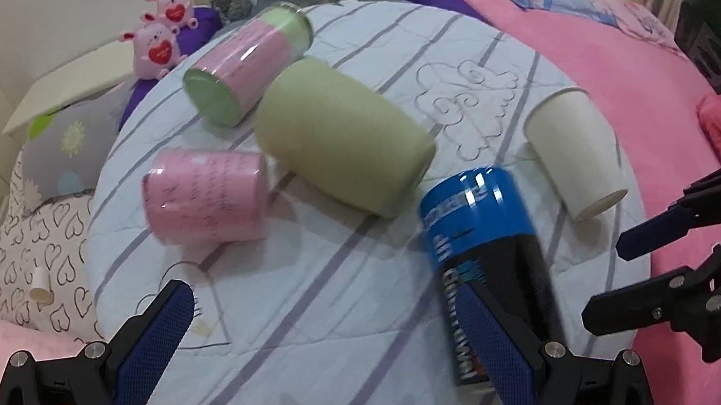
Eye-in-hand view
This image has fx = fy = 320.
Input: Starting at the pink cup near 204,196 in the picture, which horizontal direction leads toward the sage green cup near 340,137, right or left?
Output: right
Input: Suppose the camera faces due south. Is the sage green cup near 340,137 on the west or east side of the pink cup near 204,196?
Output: west
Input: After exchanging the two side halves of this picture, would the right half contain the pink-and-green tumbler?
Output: yes
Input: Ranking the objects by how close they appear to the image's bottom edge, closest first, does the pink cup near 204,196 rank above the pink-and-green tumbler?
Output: yes
